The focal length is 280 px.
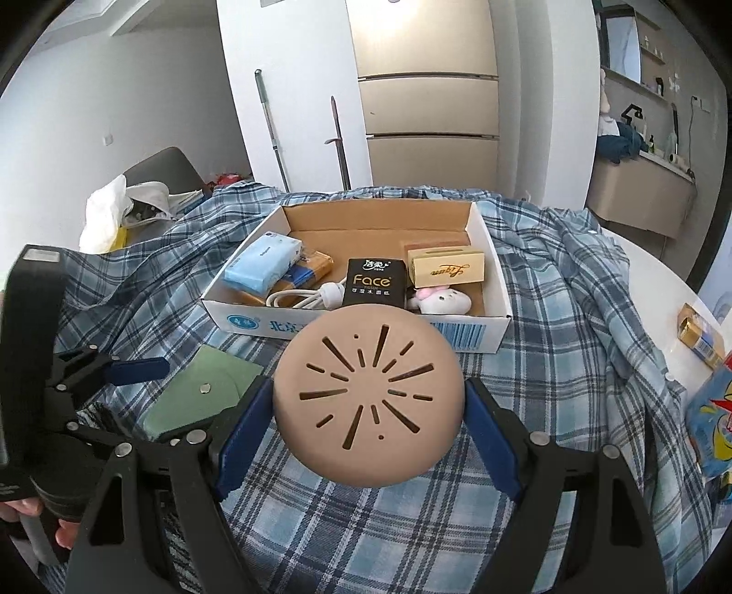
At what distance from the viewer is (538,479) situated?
52 mm

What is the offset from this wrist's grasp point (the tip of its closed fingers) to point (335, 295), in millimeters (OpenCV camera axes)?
(-26, -44, 102)

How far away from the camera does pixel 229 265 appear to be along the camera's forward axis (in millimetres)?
219

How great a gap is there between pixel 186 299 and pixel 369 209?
9.48 inches

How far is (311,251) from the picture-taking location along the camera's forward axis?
11.22 inches

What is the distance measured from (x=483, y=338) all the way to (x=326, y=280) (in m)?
0.159

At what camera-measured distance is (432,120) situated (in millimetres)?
873

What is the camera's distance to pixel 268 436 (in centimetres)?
16.6

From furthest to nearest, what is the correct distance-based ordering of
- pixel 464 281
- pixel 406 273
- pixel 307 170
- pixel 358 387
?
pixel 307 170
pixel 406 273
pixel 464 281
pixel 358 387

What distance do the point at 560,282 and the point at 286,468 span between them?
0.271 meters

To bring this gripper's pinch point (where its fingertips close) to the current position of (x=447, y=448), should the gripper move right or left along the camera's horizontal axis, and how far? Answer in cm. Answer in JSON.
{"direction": "right", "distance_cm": 3.1}

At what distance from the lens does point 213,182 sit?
266.8cm

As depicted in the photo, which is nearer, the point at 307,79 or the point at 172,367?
the point at 172,367

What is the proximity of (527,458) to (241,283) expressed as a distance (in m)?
0.221

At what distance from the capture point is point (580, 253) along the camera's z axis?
0.206 m

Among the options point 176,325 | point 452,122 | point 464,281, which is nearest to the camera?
point 464,281

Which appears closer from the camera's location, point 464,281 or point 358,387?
point 358,387

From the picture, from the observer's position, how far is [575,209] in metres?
1.001

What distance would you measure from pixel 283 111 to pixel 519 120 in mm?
1367

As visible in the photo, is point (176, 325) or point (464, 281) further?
point (176, 325)

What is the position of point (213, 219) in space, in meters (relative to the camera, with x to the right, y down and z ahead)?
(-0.244, -0.139, 0.392)

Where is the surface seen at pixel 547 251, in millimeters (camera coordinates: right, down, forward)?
(205, -61, 263)

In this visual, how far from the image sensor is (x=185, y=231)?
37.4cm

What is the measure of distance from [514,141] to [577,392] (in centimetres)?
162.4

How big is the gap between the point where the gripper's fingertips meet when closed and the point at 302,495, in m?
0.085

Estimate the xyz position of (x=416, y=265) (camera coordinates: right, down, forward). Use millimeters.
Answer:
(37, -28, 200)

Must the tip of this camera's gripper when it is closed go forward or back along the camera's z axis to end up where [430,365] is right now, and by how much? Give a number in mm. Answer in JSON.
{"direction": "back", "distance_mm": 20}
